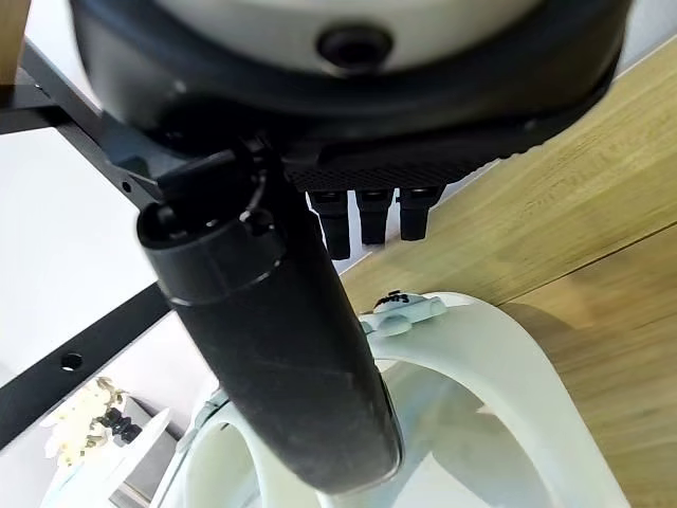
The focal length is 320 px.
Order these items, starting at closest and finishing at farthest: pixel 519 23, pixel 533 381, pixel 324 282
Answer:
pixel 519 23
pixel 324 282
pixel 533 381

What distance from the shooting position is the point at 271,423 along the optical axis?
71mm

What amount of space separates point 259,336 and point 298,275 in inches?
0.54

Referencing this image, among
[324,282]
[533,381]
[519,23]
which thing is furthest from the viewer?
[533,381]

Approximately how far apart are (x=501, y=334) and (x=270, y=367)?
0.432 ft

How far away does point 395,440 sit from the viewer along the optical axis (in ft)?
0.290

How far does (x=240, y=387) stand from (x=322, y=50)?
0.061 metres

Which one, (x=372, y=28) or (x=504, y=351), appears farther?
(x=504, y=351)

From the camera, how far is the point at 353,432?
0.252 ft

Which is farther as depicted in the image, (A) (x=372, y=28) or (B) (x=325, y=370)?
(B) (x=325, y=370)

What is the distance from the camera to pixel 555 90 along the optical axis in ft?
0.158

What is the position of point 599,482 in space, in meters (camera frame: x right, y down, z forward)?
(0.103, 0.085, 0.124)

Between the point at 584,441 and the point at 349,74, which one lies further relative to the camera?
the point at 584,441

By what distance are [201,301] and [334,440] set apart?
0.048 meters

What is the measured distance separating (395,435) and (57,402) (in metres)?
0.210

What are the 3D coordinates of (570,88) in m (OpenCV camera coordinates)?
(0.035, -0.026, 0.048)

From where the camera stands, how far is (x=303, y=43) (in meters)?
0.044

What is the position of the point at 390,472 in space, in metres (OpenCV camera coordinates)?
(0.015, 0.060, 0.093)

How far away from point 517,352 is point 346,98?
14.3 centimetres

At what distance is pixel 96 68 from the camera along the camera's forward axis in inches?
1.96

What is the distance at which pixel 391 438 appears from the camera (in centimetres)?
8.7

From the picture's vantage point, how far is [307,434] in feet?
0.243

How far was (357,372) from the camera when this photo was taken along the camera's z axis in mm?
69
